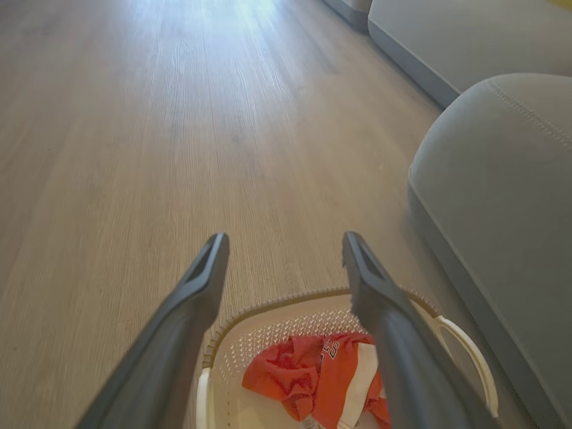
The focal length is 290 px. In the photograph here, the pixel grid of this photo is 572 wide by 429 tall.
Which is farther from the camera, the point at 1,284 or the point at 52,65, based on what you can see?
the point at 52,65

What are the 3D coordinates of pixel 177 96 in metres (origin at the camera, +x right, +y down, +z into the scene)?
(-0.346, -0.376, 0.919)

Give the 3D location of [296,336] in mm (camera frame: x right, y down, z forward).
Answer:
(14, 174, 418)

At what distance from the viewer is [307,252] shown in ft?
1.948

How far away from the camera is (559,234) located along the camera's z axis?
0.332 m

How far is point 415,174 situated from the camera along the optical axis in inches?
22.83

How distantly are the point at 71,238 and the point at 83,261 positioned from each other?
0.215ft

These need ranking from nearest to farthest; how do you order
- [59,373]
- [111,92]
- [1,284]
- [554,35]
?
[59,373], [1,284], [554,35], [111,92]

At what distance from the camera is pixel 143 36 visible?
3.892 feet

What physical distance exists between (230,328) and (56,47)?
1298mm

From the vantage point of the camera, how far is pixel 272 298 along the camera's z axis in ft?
1.706

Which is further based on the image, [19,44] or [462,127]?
[19,44]

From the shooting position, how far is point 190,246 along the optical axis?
57.2cm

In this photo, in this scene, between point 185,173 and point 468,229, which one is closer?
point 468,229

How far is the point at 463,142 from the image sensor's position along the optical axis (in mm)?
456

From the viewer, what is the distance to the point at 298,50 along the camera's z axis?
50.37 inches

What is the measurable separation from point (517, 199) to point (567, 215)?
62 millimetres

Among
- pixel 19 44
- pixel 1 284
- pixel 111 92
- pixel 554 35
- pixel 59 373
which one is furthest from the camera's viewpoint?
pixel 19 44

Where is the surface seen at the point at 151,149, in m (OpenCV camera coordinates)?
(-0.342, -0.164, 0.740)

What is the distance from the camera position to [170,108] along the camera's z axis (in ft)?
2.853

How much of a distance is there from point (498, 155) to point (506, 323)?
0.242 meters

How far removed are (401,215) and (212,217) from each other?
442 millimetres

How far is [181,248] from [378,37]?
1363 mm
